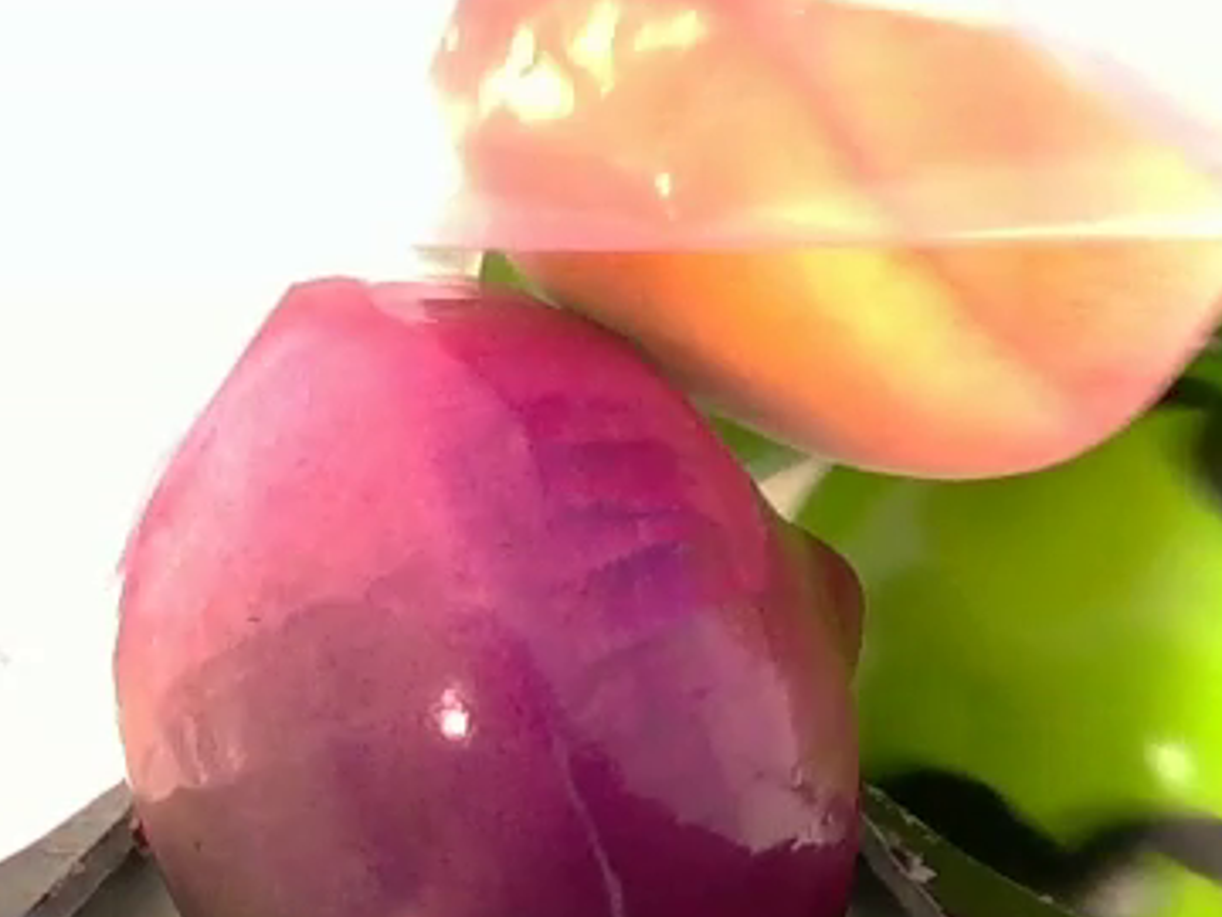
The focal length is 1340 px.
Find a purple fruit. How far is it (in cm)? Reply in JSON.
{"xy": [483, 735], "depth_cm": 8.9}
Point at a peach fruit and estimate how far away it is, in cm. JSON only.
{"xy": [870, 276], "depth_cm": 11.8}
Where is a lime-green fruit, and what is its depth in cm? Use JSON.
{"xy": [1179, 633], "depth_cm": 13.1}
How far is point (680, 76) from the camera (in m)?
0.116
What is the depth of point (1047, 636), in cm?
13.5
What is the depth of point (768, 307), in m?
0.121
